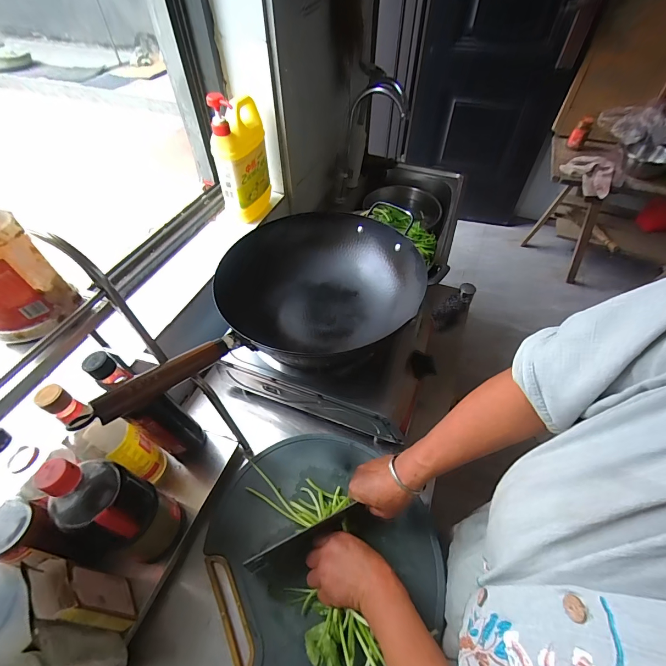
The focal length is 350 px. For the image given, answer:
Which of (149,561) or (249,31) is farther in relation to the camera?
(249,31)

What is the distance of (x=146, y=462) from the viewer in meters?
0.541

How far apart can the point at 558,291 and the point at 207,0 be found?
216.6 cm

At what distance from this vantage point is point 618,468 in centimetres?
20.9

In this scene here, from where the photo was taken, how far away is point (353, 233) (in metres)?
0.692

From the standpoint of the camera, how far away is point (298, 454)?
613 millimetres

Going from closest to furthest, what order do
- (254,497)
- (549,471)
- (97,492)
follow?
(549,471) → (97,492) → (254,497)

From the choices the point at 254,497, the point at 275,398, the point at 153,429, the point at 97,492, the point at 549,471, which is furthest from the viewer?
the point at 275,398

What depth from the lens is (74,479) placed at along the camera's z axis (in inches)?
14.97

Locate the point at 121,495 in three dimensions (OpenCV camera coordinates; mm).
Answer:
(-261, 200, 431)

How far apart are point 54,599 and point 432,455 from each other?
0.439m

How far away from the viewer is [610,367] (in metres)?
0.254

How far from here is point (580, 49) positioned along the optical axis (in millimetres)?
1815

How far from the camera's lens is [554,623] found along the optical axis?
205 mm

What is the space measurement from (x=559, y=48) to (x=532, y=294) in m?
1.333

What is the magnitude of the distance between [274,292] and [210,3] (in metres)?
0.545

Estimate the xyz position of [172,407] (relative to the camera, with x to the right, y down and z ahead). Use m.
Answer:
(-0.249, 0.115, 0.542)

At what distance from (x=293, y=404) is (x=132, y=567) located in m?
0.331

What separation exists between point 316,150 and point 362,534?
1030 millimetres

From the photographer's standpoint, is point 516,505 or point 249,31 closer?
point 516,505

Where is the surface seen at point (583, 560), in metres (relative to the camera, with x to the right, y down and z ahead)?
(0.145, 0.132, 0.203)

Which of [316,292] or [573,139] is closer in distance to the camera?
[316,292]

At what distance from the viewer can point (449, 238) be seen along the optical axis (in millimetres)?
1118
